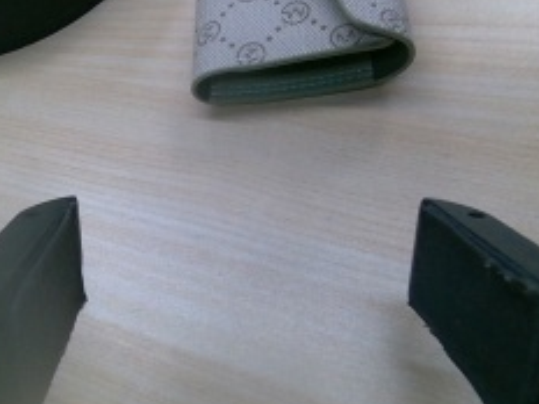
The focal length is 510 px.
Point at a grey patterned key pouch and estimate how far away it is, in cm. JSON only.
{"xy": [303, 35], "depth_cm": 14.6}
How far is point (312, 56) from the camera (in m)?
0.14
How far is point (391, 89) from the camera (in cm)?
15.4
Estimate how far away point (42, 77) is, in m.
0.19
